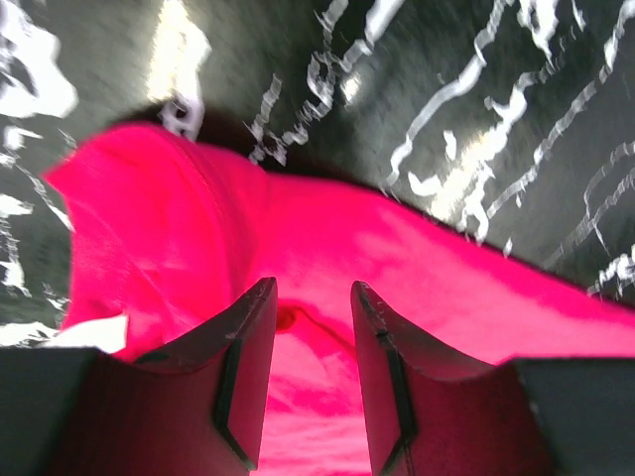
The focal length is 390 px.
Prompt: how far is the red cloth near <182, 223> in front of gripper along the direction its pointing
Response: ~27 mm

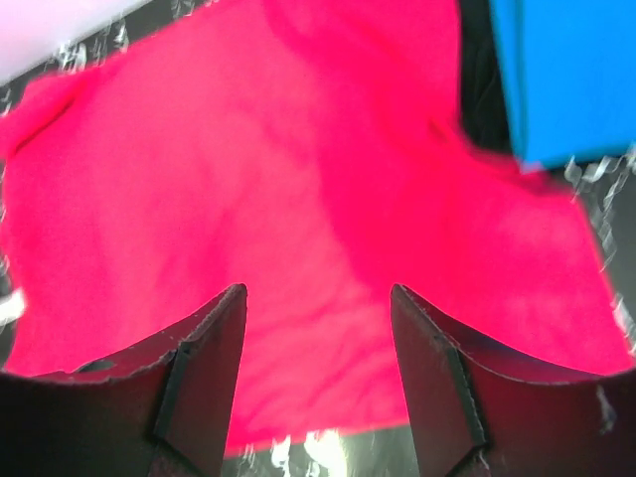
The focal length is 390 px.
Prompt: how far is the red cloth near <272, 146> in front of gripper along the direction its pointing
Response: ~246 mm

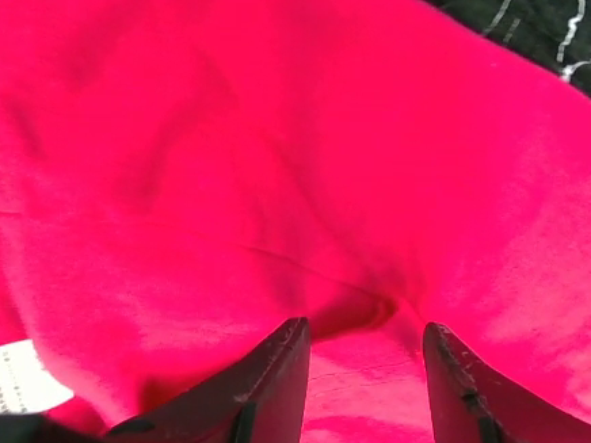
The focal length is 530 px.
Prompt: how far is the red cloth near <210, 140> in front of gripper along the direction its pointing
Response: ~24 mm

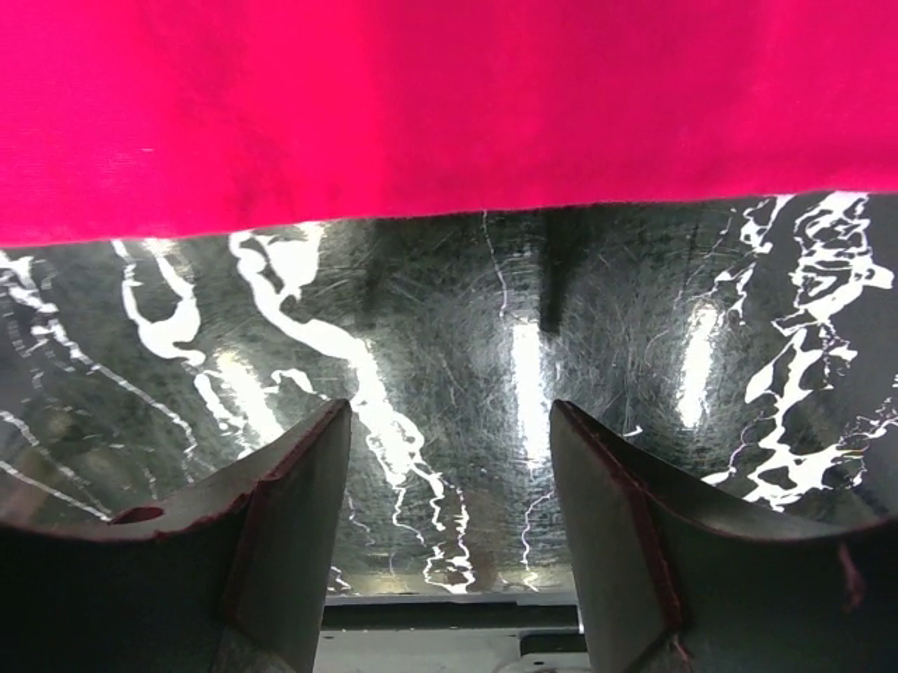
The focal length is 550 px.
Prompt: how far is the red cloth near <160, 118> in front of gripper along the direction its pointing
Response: ~28 mm

